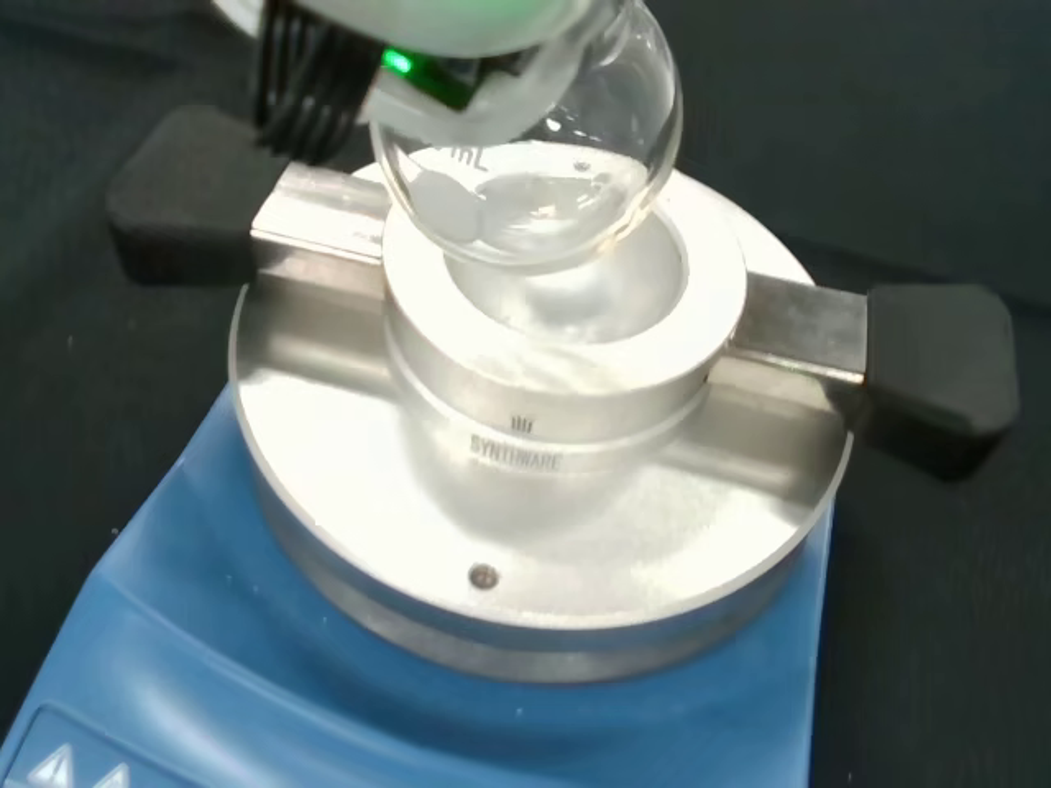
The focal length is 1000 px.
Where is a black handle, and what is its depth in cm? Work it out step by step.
Location: (184, 204)
Edges: (116, 178), (253, 218)
Apparent span = √((253 - 116)² + (218 - 178)²) = 143 px
Actual span ≈ 2.9 cm
Depth = focal length × actual span / apparent span = 1000 × 2.9 / 143 = 20.3 cm
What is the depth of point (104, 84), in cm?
40.5
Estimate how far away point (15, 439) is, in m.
0.30
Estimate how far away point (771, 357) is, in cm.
21.0
